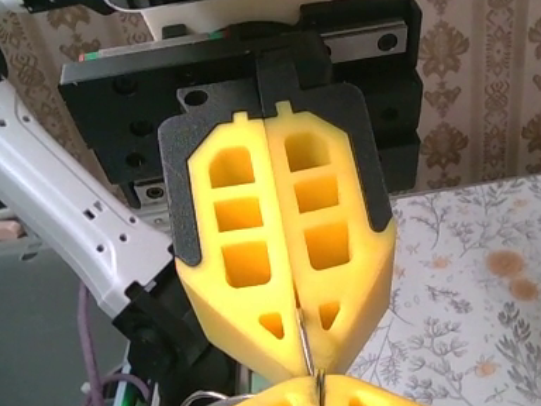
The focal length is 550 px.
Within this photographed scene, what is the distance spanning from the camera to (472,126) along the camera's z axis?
71.5 centimetres

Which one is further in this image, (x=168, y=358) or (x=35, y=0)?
(x=168, y=358)

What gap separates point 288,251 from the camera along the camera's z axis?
12.3 centimetres

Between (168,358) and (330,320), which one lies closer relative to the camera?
(330,320)

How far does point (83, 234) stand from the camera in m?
0.409

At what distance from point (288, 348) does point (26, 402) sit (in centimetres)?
51.7

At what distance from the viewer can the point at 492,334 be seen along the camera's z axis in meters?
0.496

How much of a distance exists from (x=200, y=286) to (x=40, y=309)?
596mm

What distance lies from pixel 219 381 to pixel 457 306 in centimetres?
23.9

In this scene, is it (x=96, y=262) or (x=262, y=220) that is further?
(x=96, y=262)

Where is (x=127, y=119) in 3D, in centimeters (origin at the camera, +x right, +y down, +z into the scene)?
(-4.0, -2.3, 15.7)

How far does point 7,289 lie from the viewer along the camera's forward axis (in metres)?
0.694

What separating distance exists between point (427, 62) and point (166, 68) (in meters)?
0.581

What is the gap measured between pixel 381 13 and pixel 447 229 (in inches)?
19.91

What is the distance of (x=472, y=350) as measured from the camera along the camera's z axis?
0.487 meters

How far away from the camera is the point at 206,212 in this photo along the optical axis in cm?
12.7

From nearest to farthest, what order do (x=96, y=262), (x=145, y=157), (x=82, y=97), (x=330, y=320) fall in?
(x=330, y=320)
(x=82, y=97)
(x=145, y=157)
(x=96, y=262)

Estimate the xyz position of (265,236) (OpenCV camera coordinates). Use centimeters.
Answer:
(-0.1, 0.7, 12.4)

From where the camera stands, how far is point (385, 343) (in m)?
0.515

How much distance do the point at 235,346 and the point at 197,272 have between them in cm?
1.9

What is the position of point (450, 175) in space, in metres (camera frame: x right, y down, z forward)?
(0.254, -0.039, 0.759)

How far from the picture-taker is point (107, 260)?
40.8 centimetres

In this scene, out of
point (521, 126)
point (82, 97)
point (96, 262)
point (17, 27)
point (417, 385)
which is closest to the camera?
point (82, 97)
